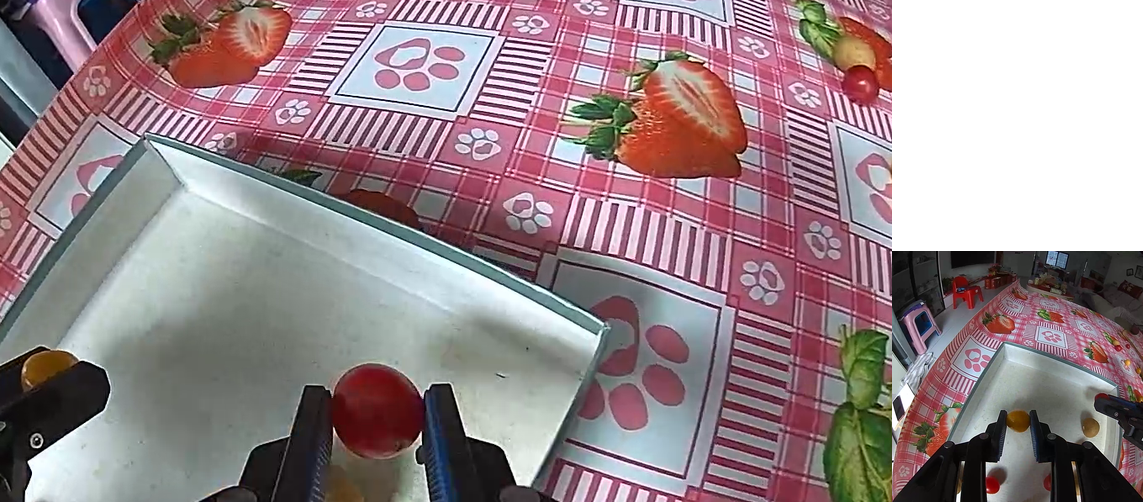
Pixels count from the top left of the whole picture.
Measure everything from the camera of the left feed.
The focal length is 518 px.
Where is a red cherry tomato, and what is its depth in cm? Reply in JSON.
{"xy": [376, 411], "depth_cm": 11.6}
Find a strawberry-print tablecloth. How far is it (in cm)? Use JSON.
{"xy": [555, 35], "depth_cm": 23.5}
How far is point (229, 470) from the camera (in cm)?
16.3
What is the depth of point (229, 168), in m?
0.19
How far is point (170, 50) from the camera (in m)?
0.28
